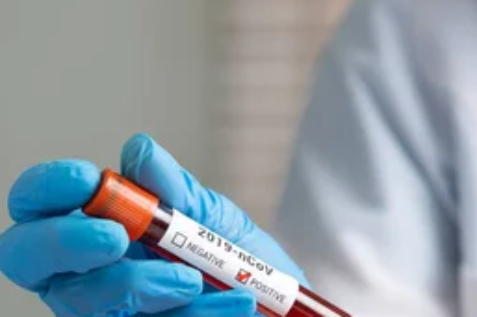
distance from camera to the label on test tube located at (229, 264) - 0.72 m.
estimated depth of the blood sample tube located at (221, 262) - 0.72 m.
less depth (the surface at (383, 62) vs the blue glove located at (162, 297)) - The blue glove located at (162, 297).
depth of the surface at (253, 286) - 0.73 m.
